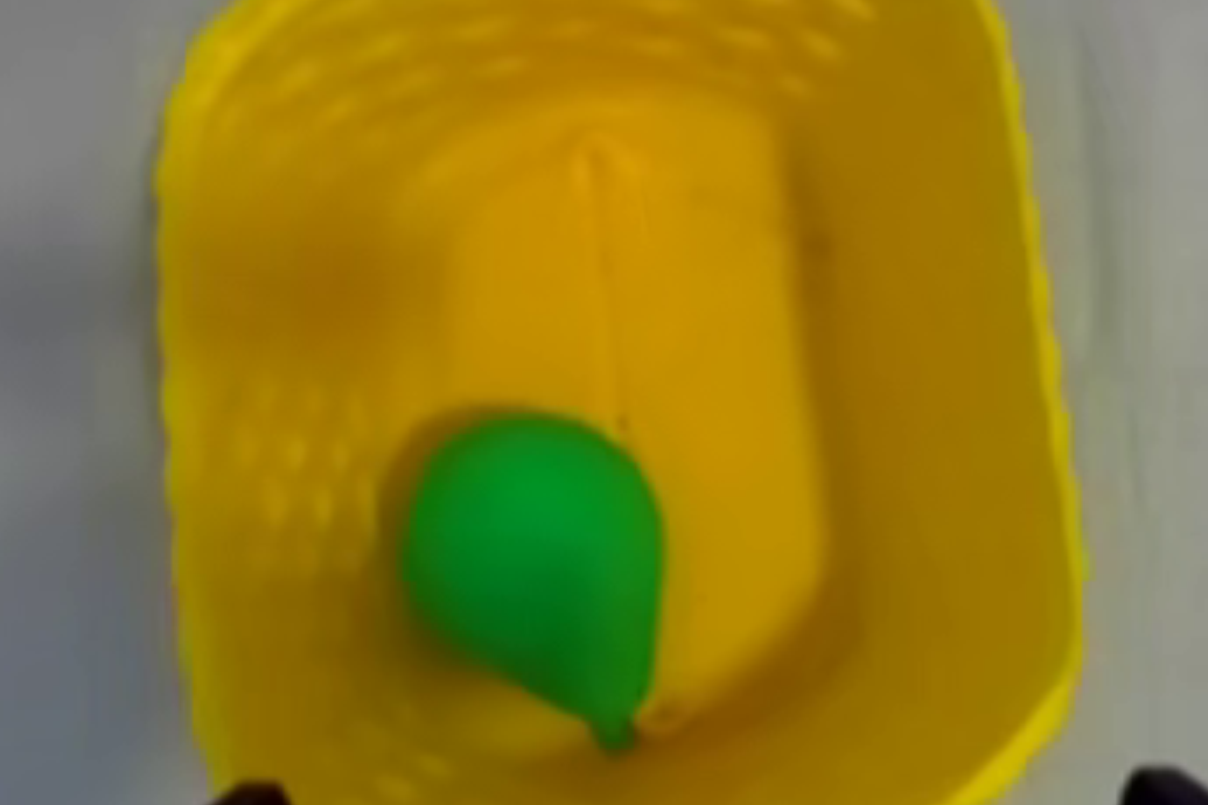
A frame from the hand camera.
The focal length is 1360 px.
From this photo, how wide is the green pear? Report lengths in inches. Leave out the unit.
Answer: 3.1
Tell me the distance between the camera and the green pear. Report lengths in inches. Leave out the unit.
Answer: 14.1
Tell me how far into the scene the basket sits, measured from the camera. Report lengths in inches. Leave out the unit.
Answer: 14.9
